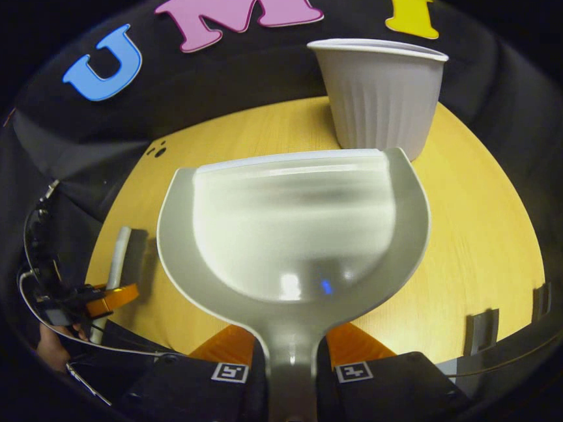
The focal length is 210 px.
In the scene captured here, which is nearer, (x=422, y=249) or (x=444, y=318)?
(x=422, y=249)

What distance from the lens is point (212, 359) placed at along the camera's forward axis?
69mm

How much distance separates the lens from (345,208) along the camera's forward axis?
155mm

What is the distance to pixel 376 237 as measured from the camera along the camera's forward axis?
141mm

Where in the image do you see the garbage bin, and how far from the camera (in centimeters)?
(380,98), 21.1 centimeters

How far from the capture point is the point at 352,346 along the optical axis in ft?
0.253

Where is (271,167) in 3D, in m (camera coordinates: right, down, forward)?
(-0.009, -0.042, 0.171)

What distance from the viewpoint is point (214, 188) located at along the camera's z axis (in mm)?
182

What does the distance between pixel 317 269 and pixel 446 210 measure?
274 mm

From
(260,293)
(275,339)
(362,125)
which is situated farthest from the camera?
(362,125)

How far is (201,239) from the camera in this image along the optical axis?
0.554ft

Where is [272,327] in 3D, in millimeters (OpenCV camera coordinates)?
(-6, 77, 104)

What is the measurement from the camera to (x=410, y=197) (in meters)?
0.131

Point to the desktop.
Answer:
(479,241)

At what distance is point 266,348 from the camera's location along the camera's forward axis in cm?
8.3

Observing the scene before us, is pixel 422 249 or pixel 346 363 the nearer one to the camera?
pixel 346 363

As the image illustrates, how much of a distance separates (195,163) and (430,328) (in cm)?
61.9

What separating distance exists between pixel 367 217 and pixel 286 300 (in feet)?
0.301

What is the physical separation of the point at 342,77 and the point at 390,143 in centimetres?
14.2
